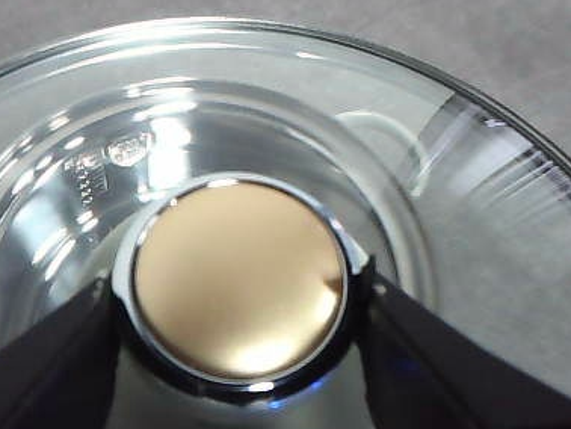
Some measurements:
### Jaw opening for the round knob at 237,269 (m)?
about 0.036 metres

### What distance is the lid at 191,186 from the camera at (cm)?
about 12.8 centimetres

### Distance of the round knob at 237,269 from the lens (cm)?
about 11.6 centimetres

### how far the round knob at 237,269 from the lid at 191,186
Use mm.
about 20 millimetres

